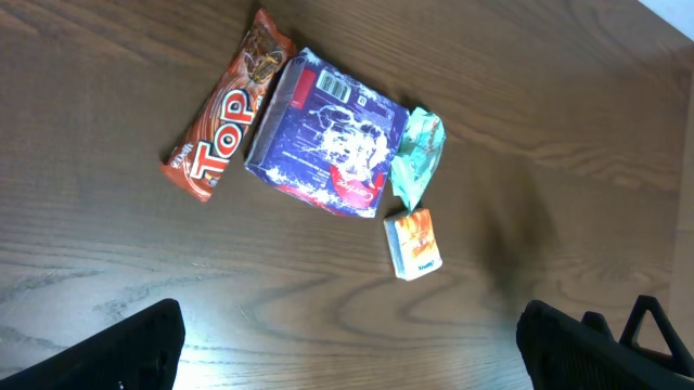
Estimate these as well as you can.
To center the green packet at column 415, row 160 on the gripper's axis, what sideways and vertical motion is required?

Right: 7.1 cm, then down: 6.3 cm.

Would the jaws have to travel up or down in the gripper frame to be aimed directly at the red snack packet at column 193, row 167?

Down.

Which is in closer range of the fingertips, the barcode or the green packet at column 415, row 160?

The barcode.

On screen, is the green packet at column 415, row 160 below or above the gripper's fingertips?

Above.

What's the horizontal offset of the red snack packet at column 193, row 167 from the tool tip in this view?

Left: 13.4 cm.

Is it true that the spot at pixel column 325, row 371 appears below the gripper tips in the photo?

Yes.

